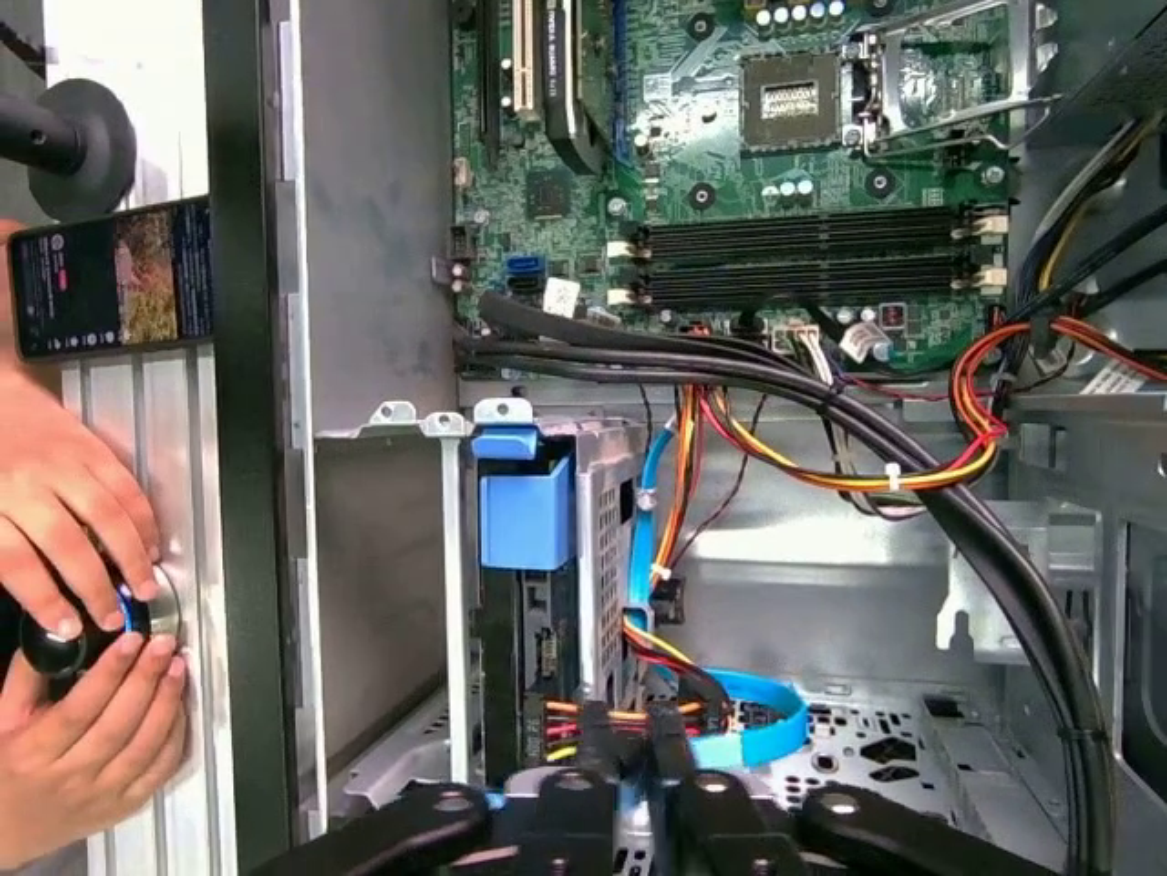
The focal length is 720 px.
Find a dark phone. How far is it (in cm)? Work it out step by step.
Position in the image: (119, 281)
Endpoints: (107, 217), (120, 350)
Apparent size = √((120 - 107)² + (350 - 217)²) = 134 px
Physical size ≈ 7.6 cm
Depth = focal length × physical size / apparent size = 720 × 7.6 / 134 = 40.8 cm
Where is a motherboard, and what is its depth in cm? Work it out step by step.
Position in the image: (679, 165)
Endpoints: (454, 178), (1008, 187)
Apparent size = √((1008 - 454)² + (187 - 178)²) = 554 px
Physical size ≈ 24.3 cm
Depth = focal length × physical size / apparent size = 720 × 24.3 / 554 = 31.6 cm
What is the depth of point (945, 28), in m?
0.290
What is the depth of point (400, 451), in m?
0.307
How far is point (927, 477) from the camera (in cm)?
22.6
